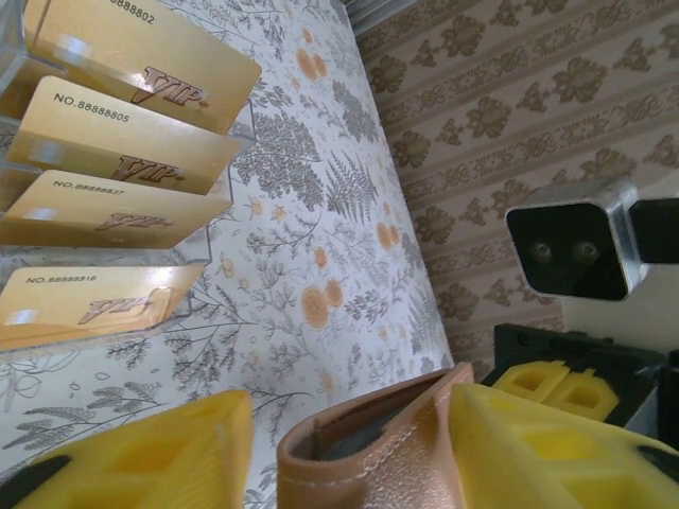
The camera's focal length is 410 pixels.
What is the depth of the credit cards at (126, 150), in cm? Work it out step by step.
Real size: about 8.2 cm
Opposite edges: (24, 115), (215, 181)
Size in the image = sqrt((215 - 24)^2 + (181 - 115)^2) = 202 px
Depth = focal length * real size / size in the image = 410 * 8.2 / 202 = 16.6 cm
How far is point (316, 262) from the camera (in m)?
0.403
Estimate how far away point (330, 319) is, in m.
0.396
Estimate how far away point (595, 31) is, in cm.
58.4
